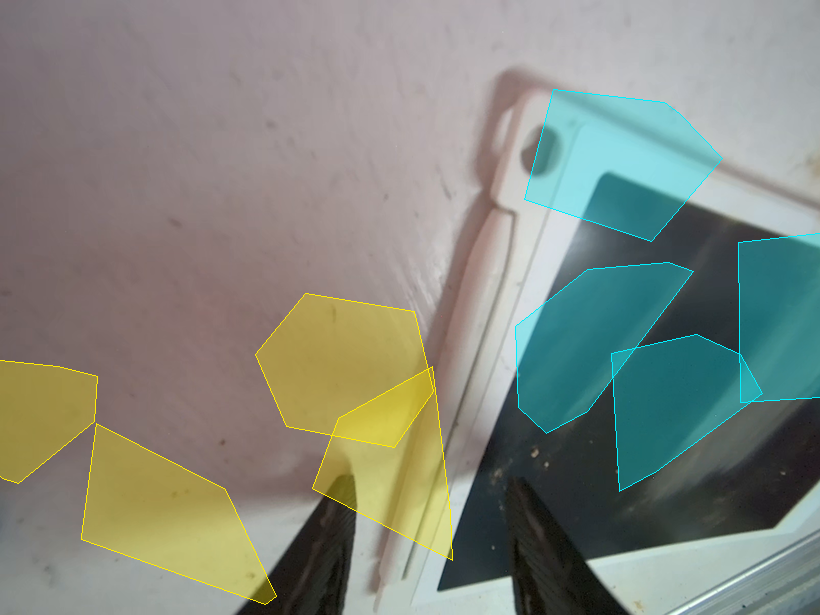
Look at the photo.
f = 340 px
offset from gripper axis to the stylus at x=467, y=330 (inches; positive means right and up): (0.4, 1.7)
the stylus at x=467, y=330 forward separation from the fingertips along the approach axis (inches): 0.5
